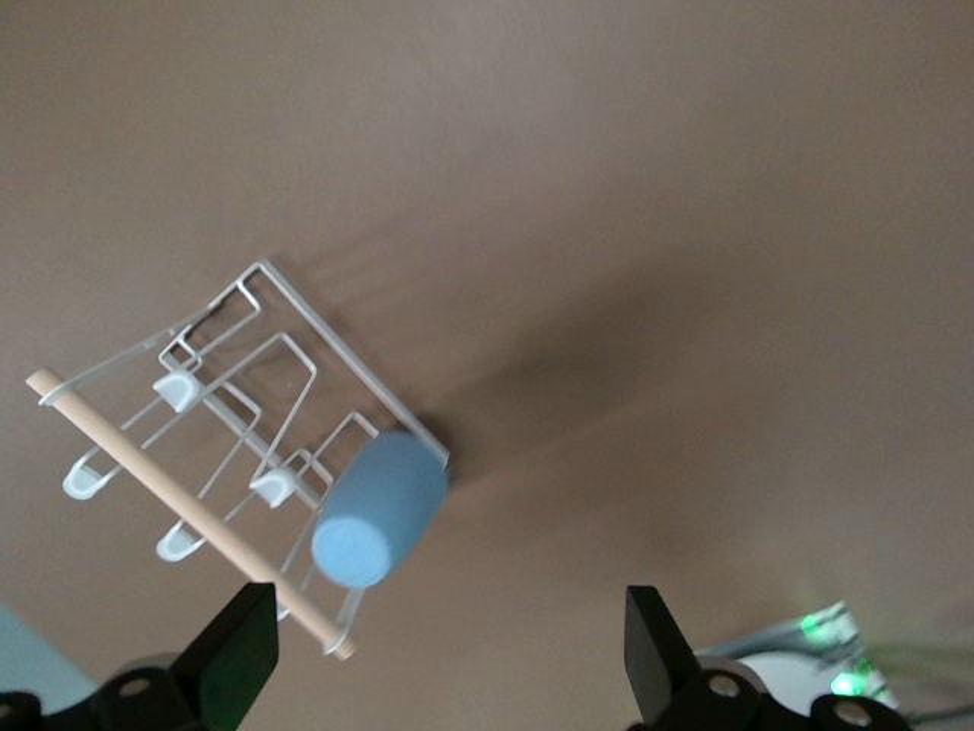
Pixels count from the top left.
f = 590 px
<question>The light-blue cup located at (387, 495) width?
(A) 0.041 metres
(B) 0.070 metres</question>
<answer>B</answer>
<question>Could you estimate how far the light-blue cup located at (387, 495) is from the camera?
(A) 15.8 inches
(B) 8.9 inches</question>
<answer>A</answer>
